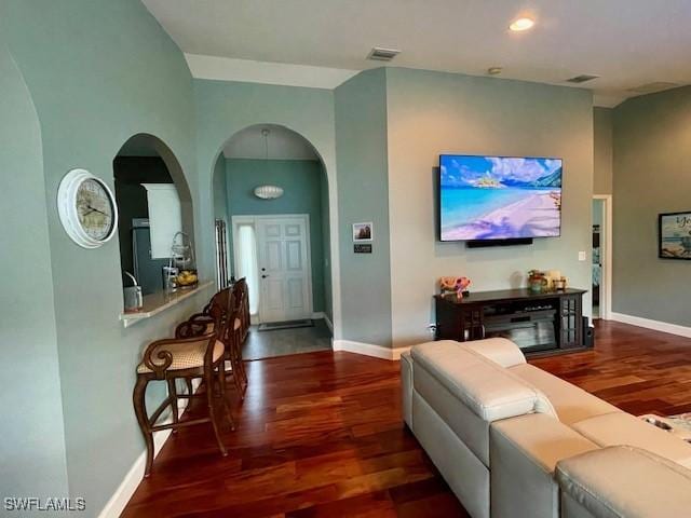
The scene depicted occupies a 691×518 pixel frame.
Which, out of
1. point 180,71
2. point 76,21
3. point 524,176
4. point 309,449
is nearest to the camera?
point 76,21

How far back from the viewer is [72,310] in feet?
5.51

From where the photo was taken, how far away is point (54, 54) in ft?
5.47

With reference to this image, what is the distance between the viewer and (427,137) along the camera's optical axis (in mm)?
4141

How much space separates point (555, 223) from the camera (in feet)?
14.7

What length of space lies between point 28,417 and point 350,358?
10.1 feet

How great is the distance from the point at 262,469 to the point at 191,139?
3253 mm

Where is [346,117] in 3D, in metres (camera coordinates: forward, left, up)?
(4.29, -0.01, 1.72)

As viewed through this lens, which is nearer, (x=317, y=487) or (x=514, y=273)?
(x=317, y=487)

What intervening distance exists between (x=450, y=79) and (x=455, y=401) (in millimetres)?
3797

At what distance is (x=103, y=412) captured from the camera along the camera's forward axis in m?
1.89

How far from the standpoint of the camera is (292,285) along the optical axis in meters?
6.91

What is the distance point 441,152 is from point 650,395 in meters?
3.09

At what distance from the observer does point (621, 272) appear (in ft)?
18.1

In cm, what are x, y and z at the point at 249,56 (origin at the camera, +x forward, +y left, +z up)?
(383, 103, 219)

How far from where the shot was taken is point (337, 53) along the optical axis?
371 cm

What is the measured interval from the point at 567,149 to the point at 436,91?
1.99 meters

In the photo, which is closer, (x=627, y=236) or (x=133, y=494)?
(x=133, y=494)

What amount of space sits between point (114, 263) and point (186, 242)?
1588 mm

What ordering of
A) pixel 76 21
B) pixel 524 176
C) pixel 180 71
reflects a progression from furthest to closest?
pixel 524 176 > pixel 180 71 > pixel 76 21

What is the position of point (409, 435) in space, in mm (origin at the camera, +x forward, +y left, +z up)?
(2578, -469, -1288)

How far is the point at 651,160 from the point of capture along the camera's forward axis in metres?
5.05

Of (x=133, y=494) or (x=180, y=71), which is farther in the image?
(x=180, y=71)
